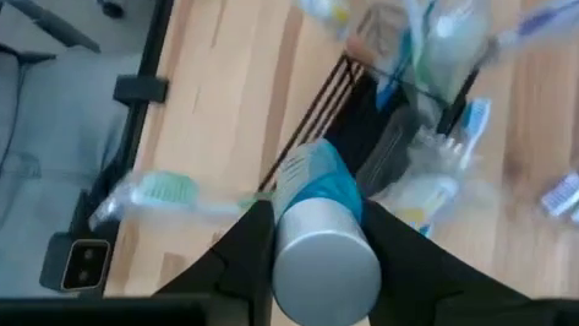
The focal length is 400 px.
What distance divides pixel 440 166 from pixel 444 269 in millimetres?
259

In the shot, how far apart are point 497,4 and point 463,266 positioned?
1.062 feet

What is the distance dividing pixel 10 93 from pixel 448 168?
0.695 metres

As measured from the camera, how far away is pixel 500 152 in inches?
11.94

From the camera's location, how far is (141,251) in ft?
1.201

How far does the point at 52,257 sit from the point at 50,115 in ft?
1.292

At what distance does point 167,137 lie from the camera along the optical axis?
1.246ft

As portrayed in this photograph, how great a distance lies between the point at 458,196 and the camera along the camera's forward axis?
0.306 metres

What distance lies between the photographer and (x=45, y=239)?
595 mm

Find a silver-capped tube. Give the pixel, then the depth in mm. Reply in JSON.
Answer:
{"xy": [323, 249], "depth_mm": 79}

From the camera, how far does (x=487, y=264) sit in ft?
0.962

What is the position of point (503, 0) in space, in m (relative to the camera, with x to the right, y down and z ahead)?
(0.174, -0.132, 0.321)

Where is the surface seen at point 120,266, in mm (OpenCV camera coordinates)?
(-158, 96, 369)

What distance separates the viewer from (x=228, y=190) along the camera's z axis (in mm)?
355

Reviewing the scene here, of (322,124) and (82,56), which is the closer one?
(322,124)

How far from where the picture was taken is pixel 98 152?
1.976 feet

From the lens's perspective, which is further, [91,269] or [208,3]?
[208,3]

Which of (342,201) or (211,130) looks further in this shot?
(211,130)
